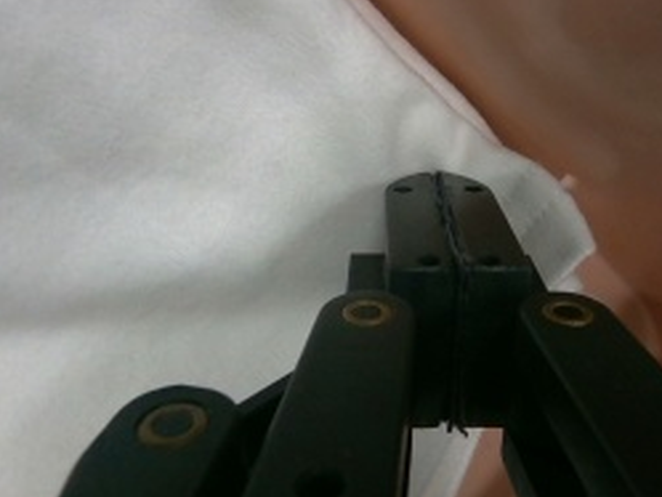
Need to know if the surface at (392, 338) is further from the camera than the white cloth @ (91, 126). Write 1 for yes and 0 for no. 0
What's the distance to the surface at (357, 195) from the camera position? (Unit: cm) The camera is separated from the surface at (357, 195) by 12.4 cm.
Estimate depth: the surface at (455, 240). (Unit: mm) The surface at (455, 240) appears at a camera distance of 94 mm.
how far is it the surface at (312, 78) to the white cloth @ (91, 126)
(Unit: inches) The direct distance between the surface at (312, 78) and the white cloth @ (91, 126) works out to 1.7 in.
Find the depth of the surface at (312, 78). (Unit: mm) From the lens, the surface at (312, 78) is about 117 mm away.
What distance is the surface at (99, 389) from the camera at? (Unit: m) From where the picture was taken, the surface at (99, 389) is about 0.121 m away.
